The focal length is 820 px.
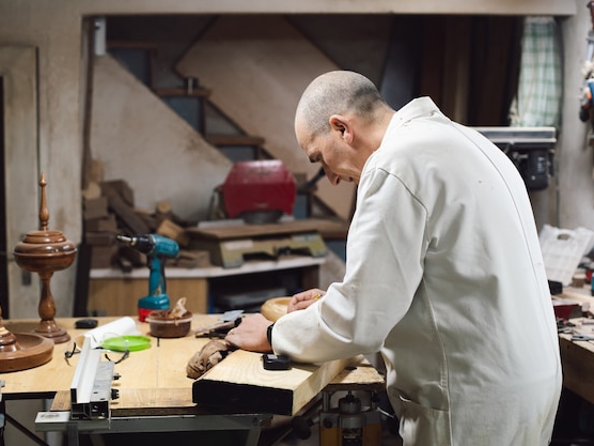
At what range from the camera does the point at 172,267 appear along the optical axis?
4786 mm

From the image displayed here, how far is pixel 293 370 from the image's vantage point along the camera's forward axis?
2146mm

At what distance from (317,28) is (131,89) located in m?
1.60

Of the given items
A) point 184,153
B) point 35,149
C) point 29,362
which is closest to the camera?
point 29,362

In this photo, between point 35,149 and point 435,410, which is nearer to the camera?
point 435,410

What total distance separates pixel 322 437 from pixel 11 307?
2.57 metres

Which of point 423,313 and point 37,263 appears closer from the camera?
point 423,313

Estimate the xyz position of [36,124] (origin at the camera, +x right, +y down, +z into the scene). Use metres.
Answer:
(-1.40, -0.53, 4.41)

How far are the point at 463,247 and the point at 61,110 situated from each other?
3047mm

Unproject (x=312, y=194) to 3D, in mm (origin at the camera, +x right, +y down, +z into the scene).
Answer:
(117, -218, 6231)

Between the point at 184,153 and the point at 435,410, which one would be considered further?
the point at 184,153

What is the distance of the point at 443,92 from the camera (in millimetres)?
5930

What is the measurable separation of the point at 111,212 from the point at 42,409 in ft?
6.31

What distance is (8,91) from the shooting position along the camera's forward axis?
4.38m

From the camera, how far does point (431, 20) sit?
6113 millimetres

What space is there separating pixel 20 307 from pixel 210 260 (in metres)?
1.11

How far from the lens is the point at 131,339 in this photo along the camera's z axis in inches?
113

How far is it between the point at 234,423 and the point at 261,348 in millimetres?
278

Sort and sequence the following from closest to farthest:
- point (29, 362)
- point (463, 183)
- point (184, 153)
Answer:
point (463, 183), point (29, 362), point (184, 153)

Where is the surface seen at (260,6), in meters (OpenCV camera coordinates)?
(-0.20, -1.16, 4.42)

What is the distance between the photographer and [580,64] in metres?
4.44

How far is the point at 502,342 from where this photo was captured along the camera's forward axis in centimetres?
197

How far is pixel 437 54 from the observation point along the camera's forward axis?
607cm
